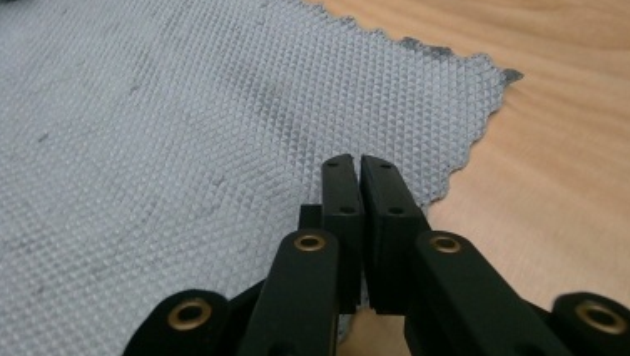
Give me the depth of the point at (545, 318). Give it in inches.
Approximately 2.3 in.

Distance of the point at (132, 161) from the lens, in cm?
Approximately 11.3 cm.

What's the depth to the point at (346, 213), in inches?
Approximately 2.9 in.

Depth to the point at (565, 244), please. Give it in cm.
Approximately 10.3 cm.

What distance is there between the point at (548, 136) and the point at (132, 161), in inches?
Approximately 5.3 in.

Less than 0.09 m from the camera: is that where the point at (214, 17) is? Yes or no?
No.

